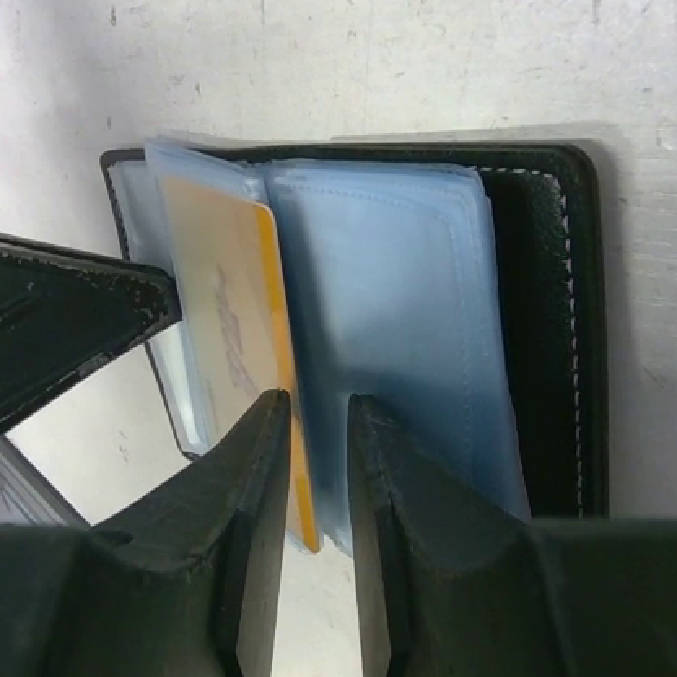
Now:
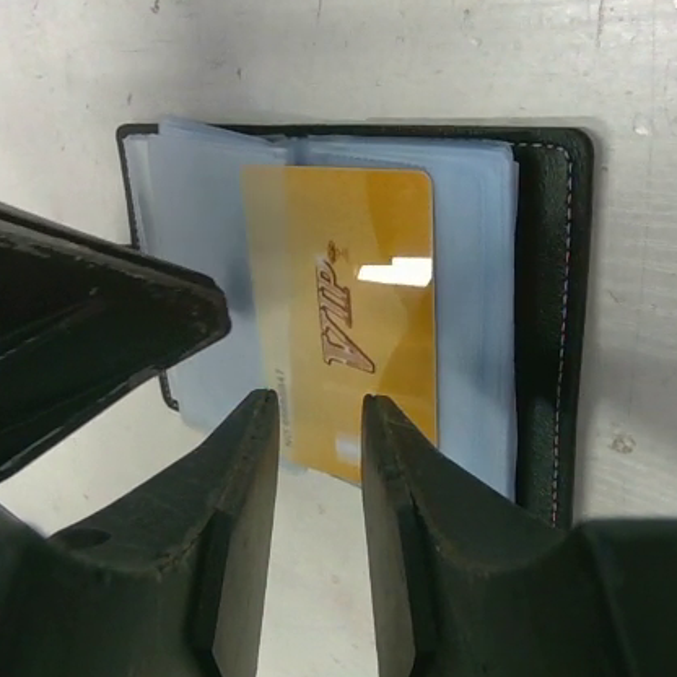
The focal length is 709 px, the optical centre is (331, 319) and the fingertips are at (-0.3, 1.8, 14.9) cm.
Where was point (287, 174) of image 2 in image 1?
[256, 204]
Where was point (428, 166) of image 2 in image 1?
[389, 203]
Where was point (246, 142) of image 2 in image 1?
[218, 168]
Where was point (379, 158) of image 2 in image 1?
[337, 192]
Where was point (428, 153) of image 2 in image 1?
[388, 186]
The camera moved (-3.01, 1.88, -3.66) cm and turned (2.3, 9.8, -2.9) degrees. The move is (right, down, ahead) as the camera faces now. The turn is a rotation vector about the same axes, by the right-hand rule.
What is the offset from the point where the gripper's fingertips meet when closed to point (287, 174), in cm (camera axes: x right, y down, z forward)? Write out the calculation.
In image 1: (256, 204)
Lens distortion: small
Corrected for the turn = (256, 204) rotated by (-2.3, -9.8, 2.9) degrees = (136, 223)
Parallax in x = 136 − 287 = -151 px
Pixels from centre = 136 − 331 = -195 px
Depth = (focal length × move right − pixels from centre × move ahead) ÷ parallax = (709 × (-3.01) − (-195) × (-3.66)) ÷ (-151) = (-2134.09 − 713.7) ÷ (-151) = -2847.79 ÷ (-151) = 18.9 cm
Right of the camera = (x − centre x) × depth ÷ focal length = (287 − 331) × 18.9 ÷ 709 = -1.2 cm
Down from the camera = (y − centre y) × depth ÷ focal length = (174 − 319) × 18.9 ÷ 709 = -3.9 cm
Offset = (right, down, depth) − fingertips = (-1.2, -3.9, 18.9) − (-0.3, 1.8, 14.9) = (-0.9, -5.7, 4.0) cm
Would closing now pinch that exact spot? no
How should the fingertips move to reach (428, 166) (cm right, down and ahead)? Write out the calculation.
In image 1: (389, 203)
Lens distortion: small
Corrected for the turn = (389, 203) rotated by (-2.3, -9.8, 2.9) degrees = (273, 232)
Parallax in x = 273 − 428 = -155 px
Pixels from centre = 273 − 331 = -58 px
Depth = (focal length × move right − pixels from centre × move ahead) ÷ parallax = (709 × (-3.01) − (-58) × (-3.66)) ÷ (-155) = (-2134.09 − 212.28) ÷ (-155) = -2346.37 ÷ (-155) = 15.1 cm
Right of the camera = (x − centre x) × depth ÷ focal length = (428 − 331) × 15.1 ÷ 709 = 2.1 cm
Down from the camera = (y − centre y) × depth ÷ focal length = (166 − 319) × 15.1 ÷ 709 = -3.3 cm
Offset = (right, down, depth) − fingertips = (2.1, -3.3, 15.1) − (-0.3, 1.8, 14.9) = (2.4, -5.1, 0.2) cm
Would closing now pinch that exact spot? no
